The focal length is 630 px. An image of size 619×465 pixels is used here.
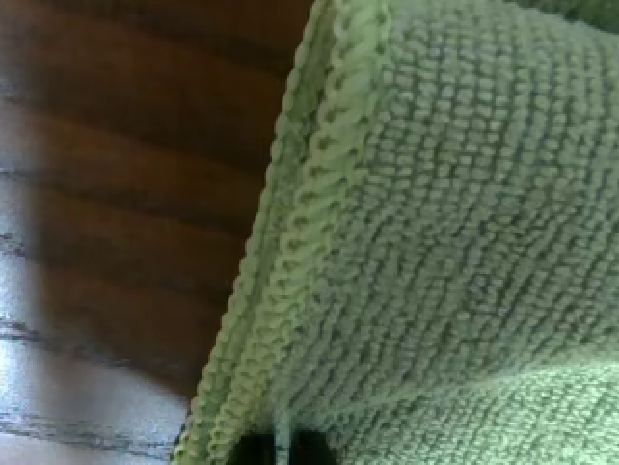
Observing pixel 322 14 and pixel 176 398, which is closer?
pixel 322 14

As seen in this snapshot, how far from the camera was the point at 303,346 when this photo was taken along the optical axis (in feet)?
0.24

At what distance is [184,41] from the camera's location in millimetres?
75

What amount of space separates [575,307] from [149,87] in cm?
5.8

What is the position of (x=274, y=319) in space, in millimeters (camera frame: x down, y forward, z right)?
(10, 73, -4)

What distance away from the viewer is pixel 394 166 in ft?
0.23

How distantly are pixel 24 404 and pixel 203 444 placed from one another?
0.03m

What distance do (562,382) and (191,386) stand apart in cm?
5.3

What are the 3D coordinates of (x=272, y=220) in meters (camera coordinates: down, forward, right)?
(-0.001, 0.076, -0.005)

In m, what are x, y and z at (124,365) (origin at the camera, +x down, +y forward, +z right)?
(0.019, 0.089, -0.027)

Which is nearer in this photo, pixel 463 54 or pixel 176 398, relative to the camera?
pixel 463 54

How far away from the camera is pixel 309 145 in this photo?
7.2 cm

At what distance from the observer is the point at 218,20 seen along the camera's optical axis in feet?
0.25

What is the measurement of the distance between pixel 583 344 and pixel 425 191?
2.9 centimetres

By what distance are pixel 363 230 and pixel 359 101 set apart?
0.01 meters

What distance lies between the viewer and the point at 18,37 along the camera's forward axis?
72 mm

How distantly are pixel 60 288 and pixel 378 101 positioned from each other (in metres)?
0.05

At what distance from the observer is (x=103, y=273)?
0.274 ft

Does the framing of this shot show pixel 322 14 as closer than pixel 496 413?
Yes

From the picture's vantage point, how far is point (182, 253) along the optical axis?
0.09m

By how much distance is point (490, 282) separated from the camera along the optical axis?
0.07 m
